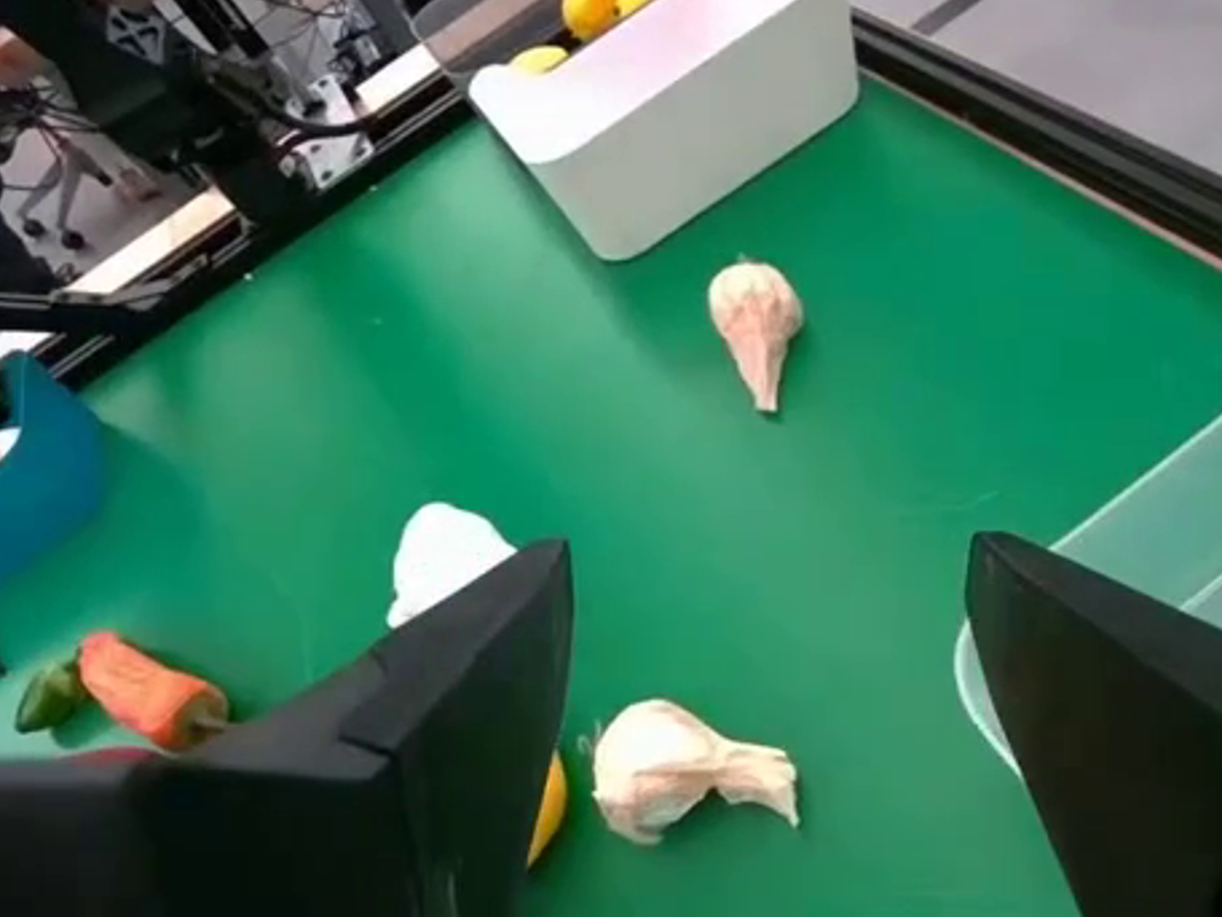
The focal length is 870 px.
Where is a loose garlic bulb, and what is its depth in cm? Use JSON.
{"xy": [757, 323], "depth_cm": 38.9}
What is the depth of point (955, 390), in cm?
36.2
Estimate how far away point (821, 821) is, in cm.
28.3
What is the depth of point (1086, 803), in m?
0.080
